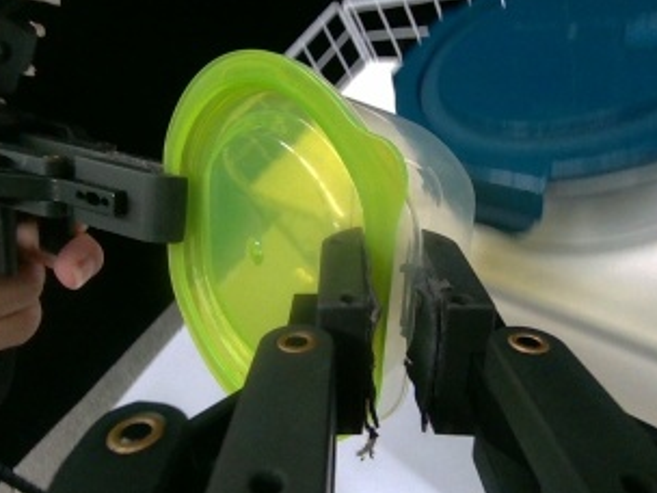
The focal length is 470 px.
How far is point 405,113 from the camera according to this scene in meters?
0.211

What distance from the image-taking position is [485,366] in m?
0.070

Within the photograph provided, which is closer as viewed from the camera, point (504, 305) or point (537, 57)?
point (537, 57)

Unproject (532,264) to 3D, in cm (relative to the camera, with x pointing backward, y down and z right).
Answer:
(-41.9, 1.6, 18.4)

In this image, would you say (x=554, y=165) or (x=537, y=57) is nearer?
(x=554, y=165)

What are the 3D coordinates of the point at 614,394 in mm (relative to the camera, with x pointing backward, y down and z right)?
(-326, 105, 203)

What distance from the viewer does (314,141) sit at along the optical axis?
104 millimetres

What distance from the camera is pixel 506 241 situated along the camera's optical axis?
1.471 feet

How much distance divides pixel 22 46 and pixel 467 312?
0.743 feet

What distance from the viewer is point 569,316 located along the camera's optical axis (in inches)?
14.77

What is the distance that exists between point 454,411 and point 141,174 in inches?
4.88

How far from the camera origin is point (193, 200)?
0.537 feet

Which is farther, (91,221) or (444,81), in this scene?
(444,81)

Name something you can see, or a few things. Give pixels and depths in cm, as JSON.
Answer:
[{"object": "green lid", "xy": [271, 193], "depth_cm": 12.3}]

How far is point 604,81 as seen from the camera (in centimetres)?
16.7

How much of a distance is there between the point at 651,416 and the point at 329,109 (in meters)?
0.336

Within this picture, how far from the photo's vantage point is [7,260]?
0.180m

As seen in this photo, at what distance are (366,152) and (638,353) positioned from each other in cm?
34.2
